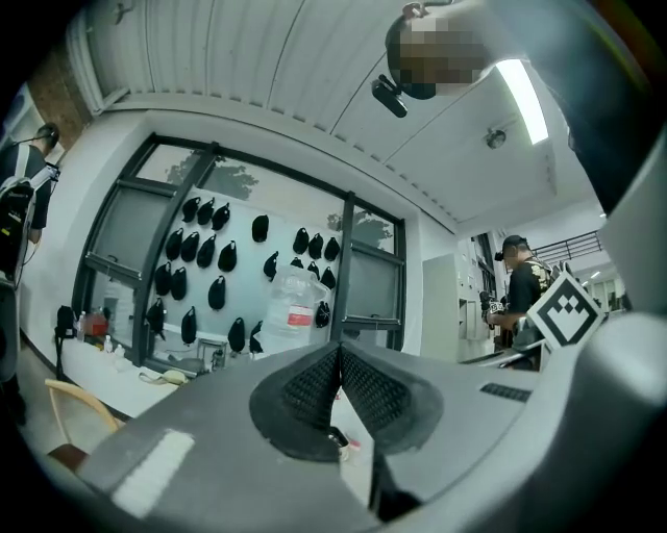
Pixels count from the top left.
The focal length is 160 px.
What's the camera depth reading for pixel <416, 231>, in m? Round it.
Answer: Maybe 1.9m.
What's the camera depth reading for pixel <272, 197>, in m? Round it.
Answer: Maybe 1.5m.
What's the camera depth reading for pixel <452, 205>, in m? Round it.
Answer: Maybe 2.1m.
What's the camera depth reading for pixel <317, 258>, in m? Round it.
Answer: Maybe 1.5m.
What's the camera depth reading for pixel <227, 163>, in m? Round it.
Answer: Maybe 1.3m.
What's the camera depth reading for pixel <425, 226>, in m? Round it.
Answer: Maybe 2.0m.
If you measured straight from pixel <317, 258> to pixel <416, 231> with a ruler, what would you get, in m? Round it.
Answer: About 1.4m.
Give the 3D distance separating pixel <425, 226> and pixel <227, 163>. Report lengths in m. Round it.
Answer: approx 2.6m
